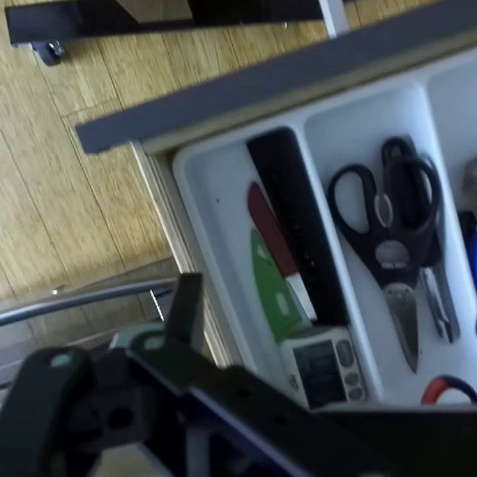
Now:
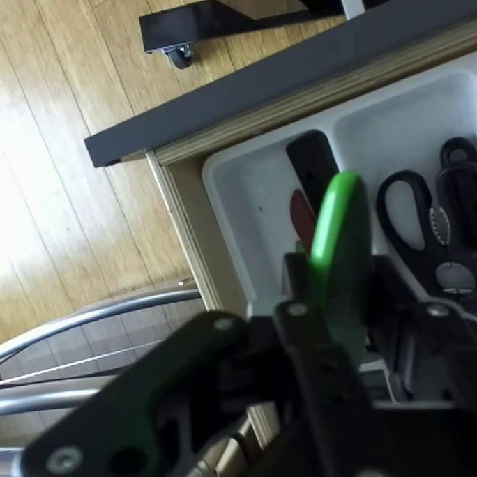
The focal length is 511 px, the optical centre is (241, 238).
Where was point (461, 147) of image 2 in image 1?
[398, 144]
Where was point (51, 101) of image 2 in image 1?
out of view
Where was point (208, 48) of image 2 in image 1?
[79, 47]
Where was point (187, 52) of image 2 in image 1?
[57, 49]
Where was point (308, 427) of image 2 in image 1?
on the gripper
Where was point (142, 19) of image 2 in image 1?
[8, 10]
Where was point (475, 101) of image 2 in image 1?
[416, 106]
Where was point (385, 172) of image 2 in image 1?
[335, 165]
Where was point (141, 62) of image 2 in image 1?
[0, 55]
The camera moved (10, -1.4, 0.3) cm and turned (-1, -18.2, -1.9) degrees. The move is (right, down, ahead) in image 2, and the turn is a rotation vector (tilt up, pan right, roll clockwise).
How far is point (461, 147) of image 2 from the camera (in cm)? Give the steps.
Match in image 1: (398, 144)
Lens distortion: small
Corrected for the turn = (398, 144) rotated by (1, 18.2, 1.9) degrees = (608, 127)
Parallax in x = 608 - 461 = 147 px
Pixels from centre = 608 - 241 = 367 px
Depth = (focal length × move right - pixels from centre × move ahead) / parallax = (511 × 10 - 367 × 0.3) / 147 = (5110 - 110.1) / 147 = 4999.9 / 147 = 34.0 cm
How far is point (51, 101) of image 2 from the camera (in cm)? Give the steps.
Match in image 1: out of view, so can't triangulate
Depth ≈ 136.4 cm
